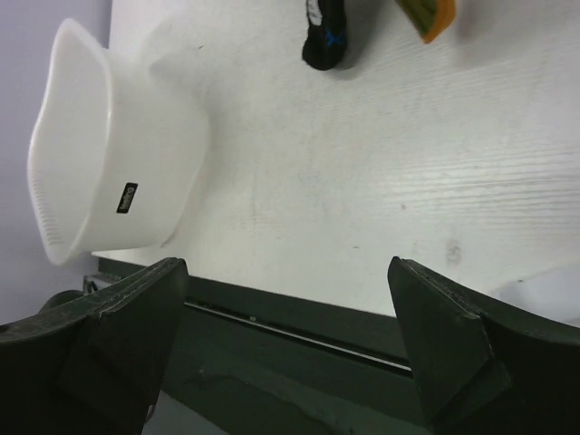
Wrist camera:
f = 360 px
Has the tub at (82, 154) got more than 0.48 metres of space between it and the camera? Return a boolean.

True

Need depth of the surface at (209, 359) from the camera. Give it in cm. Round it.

47

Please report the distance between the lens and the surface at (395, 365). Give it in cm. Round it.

30

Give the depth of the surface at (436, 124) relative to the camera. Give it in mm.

285

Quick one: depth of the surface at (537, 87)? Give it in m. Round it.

0.24

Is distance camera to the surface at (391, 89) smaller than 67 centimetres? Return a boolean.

True

